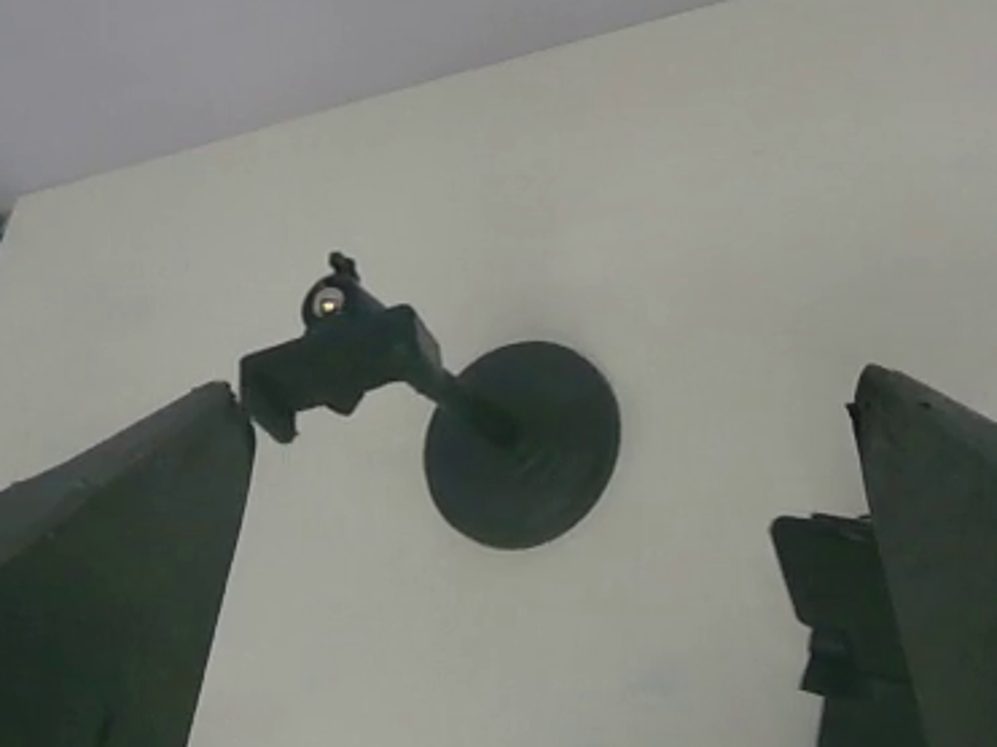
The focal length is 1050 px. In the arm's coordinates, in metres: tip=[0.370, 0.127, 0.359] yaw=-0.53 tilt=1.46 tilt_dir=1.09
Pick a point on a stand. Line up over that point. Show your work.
Stand: pixel (509, 436)
Going straight down, the gripper lands at: (940, 742)
Error right in the picture ≈ -0.183 m
Error up in the picture ≈ 0.156 m
Picture right, in the arm's axes = (cos(yaw), sin(yaw)) = (cos(-0.53), sin(-0.53)) = (0.863, -0.506)
Picture up, in the arm's axes = (-sin(yaw), cos(yaw)) = (0.506, 0.863)
Move = error right × picture right + error up × picture up = -0.183 × (0.863, -0.506) + 0.156 × (0.506, 0.863) = (-0.079, 0.227) m
Goal = tip + move = (0.370, 0.127) + (-0.079, 0.227) = (0.291, 0.354) m
Distance to move = √((-0.079)² + 0.227²) = 0.240 m
Lined up to begin with (within 0.02 m)? 0.240 ≥ 0.02, so no
